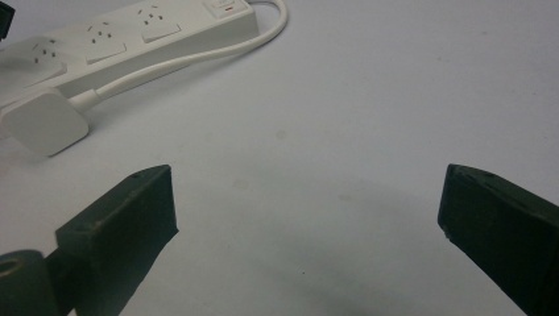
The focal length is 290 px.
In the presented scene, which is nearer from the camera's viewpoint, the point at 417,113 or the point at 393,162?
the point at 393,162

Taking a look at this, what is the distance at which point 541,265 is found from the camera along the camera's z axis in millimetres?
63

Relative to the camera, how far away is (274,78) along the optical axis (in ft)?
0.721

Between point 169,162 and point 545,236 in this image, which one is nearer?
point 545,236

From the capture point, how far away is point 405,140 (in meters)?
0.171

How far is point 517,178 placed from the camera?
0.487ft

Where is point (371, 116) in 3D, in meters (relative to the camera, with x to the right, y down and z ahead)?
(0.060, -0.027, 0.186)

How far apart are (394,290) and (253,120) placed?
128mm

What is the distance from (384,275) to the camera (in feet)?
0.415

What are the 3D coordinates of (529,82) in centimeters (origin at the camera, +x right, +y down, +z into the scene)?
(16.7, -5.0, 18.9)

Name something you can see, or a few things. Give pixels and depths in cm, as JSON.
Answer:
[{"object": "strip", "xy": [119, 37], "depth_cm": 22.7}]

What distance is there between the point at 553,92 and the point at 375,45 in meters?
0.120

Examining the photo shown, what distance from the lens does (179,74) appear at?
0.769 ft

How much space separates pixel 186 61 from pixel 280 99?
80 mm

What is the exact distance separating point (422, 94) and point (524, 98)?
61mm

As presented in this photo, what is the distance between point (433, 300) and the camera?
0.119 metres

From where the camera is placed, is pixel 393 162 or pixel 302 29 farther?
pixel 302 29

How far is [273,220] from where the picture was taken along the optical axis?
0.149m
